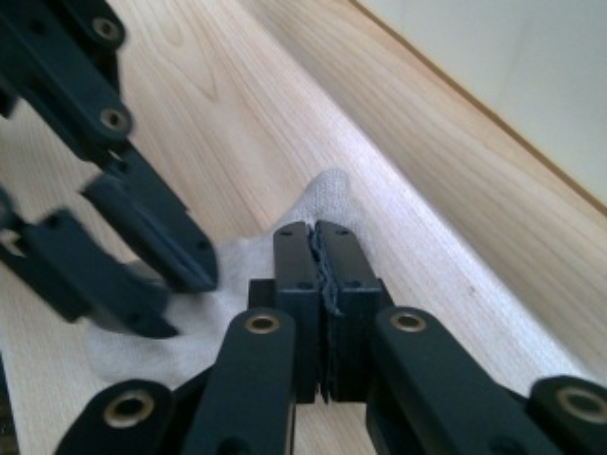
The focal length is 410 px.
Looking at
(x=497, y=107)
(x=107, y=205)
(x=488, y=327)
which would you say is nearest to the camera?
(x=107, y=205)

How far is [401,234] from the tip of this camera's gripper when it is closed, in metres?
0.053

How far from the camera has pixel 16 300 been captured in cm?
15.9

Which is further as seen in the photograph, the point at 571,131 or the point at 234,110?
the point at 234,110

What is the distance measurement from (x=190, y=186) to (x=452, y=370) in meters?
0.141

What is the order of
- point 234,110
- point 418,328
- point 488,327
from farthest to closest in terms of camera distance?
point 234,110 > point 488,327 > point 418,328

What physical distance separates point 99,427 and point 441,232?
13.0 cm

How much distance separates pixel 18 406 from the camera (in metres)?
0.141

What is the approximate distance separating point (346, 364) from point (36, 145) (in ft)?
0.650

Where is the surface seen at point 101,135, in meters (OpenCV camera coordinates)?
(-0.045, -0.021, 0.089)

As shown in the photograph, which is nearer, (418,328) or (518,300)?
(418,328)

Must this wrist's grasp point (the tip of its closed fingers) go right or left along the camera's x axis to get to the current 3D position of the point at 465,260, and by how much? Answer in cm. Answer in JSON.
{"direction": "right", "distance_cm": 5.5}

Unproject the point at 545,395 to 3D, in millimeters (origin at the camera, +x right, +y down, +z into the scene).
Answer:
(31, 22, 55)

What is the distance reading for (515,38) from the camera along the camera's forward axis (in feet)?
0.441

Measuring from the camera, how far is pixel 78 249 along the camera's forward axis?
8.3 cm

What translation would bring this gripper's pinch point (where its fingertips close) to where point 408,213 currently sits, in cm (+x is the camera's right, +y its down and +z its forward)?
(3.8, -1.2, 4.4)

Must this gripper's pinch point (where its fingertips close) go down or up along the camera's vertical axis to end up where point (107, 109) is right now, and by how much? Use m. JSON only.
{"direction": "up", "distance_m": 0.033}

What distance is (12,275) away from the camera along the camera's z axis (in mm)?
165

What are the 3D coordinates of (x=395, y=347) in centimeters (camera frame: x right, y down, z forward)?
(1.3, 1.8, 6.1)

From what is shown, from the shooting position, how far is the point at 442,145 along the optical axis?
0.169 metres

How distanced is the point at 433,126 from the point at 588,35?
0.214 feet

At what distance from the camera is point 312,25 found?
0.688 feet

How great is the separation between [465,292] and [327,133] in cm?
8.4

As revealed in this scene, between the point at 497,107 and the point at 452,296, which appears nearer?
the point at 452,296

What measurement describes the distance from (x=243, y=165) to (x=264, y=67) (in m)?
0.058

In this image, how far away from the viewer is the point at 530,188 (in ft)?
0.512

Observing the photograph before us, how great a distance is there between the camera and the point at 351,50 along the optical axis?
0.651 ft
